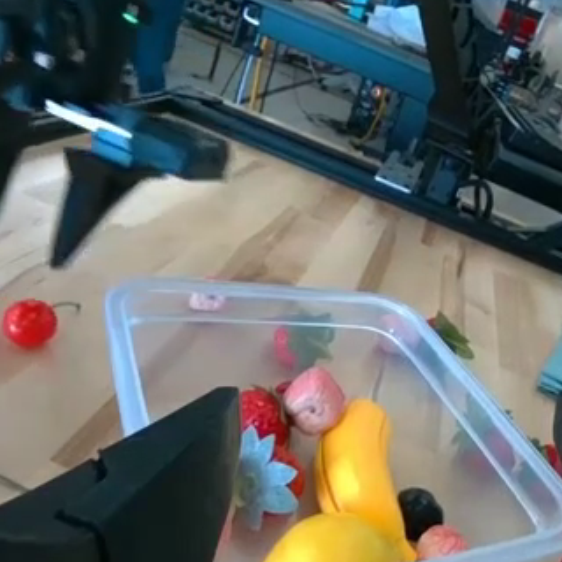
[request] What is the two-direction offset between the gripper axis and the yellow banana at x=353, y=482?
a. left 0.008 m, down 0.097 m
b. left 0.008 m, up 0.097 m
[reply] a
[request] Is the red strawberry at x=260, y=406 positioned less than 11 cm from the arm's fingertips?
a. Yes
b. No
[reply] b
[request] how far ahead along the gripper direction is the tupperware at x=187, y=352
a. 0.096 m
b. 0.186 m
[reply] b
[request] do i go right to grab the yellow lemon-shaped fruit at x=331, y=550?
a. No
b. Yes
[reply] a
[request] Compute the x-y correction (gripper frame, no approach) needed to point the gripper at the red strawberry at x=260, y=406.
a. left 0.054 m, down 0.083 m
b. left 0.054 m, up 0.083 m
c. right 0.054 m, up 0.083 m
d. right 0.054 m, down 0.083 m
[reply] a
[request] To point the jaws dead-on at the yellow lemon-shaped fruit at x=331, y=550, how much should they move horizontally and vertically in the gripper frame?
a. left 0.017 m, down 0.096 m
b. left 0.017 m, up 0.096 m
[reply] a
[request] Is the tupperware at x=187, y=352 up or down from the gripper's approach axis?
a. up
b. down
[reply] b
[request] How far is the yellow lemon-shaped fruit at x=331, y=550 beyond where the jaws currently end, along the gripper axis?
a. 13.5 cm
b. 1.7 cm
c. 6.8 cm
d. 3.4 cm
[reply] c
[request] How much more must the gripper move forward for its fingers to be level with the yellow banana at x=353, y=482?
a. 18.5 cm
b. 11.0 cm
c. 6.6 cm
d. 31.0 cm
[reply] b
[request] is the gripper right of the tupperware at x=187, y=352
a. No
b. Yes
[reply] b
